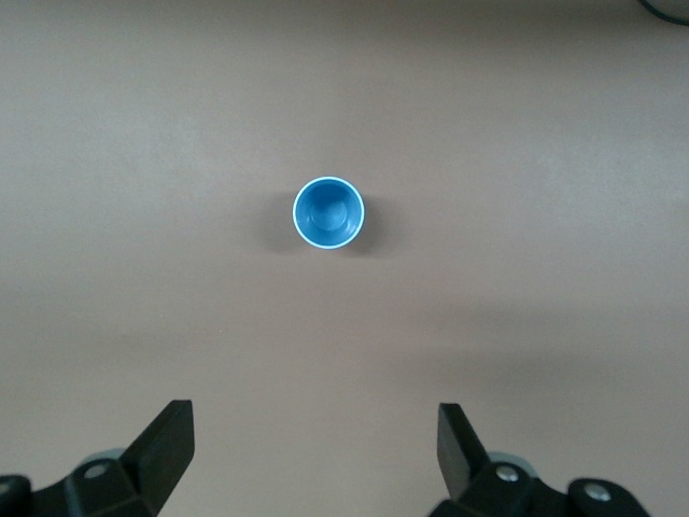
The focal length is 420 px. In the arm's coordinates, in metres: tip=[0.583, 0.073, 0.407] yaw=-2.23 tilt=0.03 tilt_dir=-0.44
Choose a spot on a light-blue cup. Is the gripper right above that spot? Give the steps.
Light-blue cup: pixel (328, 205)
Where the gripper would land: (338, 279)
Offset right in the image ≈ -0.012 m
Offset up in the image ≈ 0.100 m
Image right, in the arm's axes = (cos(yaw), sin(yaw)) = (cos(-2.23), sin(-2.23)) = (-0.612, -0.790)
Image up, in the arm's axes = (-sin(yaw), cos(yaw)) = (0.790, -0.612)
Move = offset right * image right + offset up * image up = -0.012 * (-0.612, -0.790) + 0.100 * (0.790, -0.612) = (0.086, -0.052) m
New position = tip + move = (0.583, 0.073) + (0.086, -0.052) = (0.669, 0.021) m
Distance to move = sqrt(0.086^2 + (-0.052)^2) = 0.100 m
Lined up (within 0.02 m)? 0.100 >= 0.02, so no
